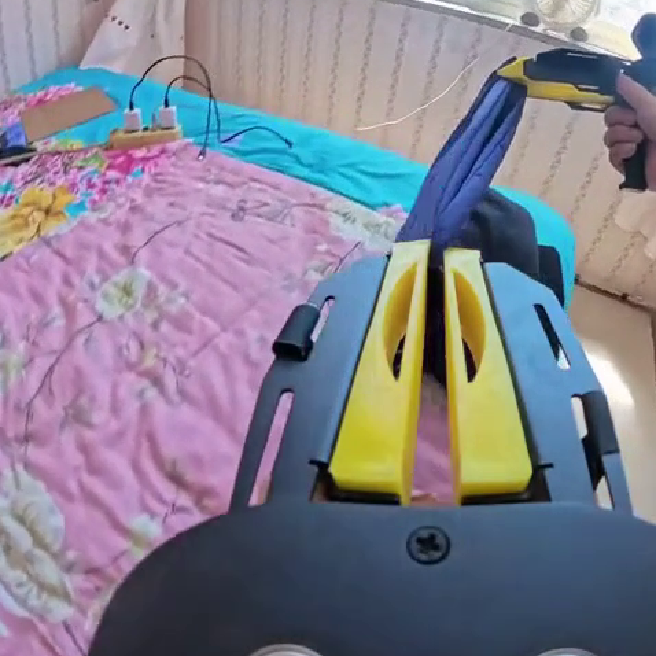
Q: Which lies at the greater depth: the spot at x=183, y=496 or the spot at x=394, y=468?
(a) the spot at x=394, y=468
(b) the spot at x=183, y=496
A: (b)
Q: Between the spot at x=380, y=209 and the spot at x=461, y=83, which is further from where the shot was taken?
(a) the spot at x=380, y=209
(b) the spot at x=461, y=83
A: (b)
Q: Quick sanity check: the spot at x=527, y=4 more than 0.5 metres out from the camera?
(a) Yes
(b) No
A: (a)
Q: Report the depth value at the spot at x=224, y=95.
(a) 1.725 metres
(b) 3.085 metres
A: (a)
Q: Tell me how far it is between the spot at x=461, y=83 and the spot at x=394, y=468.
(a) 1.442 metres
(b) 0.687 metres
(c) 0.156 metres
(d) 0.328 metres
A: (a)
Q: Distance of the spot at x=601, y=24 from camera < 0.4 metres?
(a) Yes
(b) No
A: (b)
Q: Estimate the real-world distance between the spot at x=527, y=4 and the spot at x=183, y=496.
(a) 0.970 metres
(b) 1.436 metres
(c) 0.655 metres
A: (b)
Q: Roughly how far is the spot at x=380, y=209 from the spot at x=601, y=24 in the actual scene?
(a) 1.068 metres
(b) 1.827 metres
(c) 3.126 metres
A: (a)
